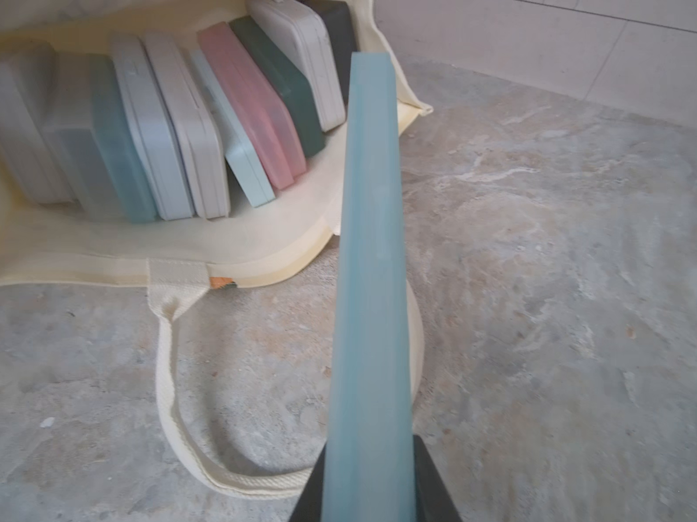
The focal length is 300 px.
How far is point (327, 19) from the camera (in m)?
0.23
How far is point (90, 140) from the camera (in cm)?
19.3
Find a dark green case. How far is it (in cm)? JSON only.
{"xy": [286, 79], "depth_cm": 23.6}
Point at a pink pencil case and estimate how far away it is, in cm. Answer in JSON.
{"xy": [254, 100], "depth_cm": 23.1}
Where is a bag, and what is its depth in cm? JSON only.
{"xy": [254, 257], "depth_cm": 25.5}
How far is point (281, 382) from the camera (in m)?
0.22
